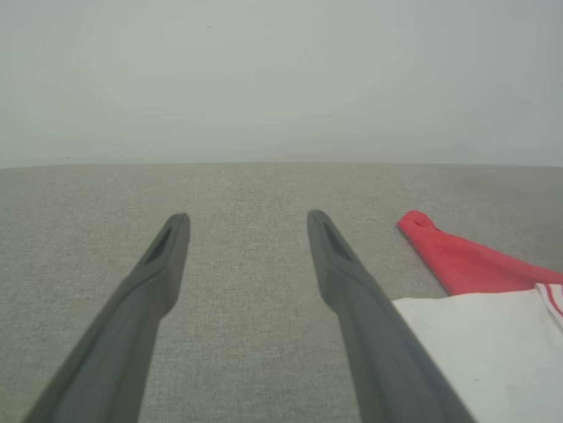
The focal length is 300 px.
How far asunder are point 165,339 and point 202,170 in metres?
0.24

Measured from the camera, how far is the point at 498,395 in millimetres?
194

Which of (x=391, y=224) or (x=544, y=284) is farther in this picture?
(x=391, y=224)

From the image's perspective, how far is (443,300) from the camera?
0.24 metres

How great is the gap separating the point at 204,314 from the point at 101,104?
1.483 feet

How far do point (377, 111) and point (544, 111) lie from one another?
39.5cm

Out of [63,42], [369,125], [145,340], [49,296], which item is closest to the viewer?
[145,340]

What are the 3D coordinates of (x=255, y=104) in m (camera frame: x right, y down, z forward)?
(-0.047, -0.193, 0.530)

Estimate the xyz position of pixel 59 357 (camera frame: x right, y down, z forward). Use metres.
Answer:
(-0.140, 0.093, 0.179)

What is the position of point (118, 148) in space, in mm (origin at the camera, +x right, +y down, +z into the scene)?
(-306, -117, 535)

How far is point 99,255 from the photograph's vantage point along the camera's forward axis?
0.810 ft

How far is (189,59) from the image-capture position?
468mm

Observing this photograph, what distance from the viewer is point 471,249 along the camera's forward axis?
26.6 cm

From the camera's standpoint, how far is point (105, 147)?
530mm

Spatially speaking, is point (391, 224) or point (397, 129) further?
point (397, 129)

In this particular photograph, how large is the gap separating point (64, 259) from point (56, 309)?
5.2 cm

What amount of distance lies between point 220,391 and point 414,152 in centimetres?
61.6

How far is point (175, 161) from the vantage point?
0.56 meters

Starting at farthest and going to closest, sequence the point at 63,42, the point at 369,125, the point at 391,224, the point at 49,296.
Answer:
1. the point at 369,125
2. the point at 63,42
3. the point at 391,224
4. the point at 49,296

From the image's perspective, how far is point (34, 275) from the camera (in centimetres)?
22.4

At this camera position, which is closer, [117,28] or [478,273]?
[478,273]

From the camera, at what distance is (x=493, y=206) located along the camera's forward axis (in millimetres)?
372

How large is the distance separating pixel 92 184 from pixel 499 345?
0.42 meters
